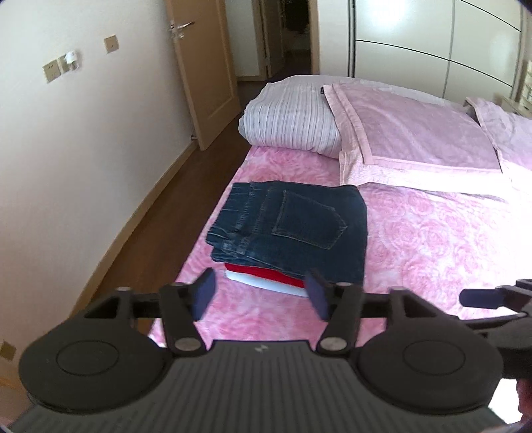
Input: Which one is less deep in the scene, the dark blue garment or the pink blanket located at (436, 245)? Tell me briefly.
Output: The dark blue garment is closest.
Input: What's the overall length of the dark blue garment? Tell me briefly.
Output: I'd put the dark blue garment at 0.311 meters.
Input: How far does the dark blue garment located at (292, 229) sit from the pink blanket located at (436, 245)? Tell me briefly.
Output: 0.437 meters
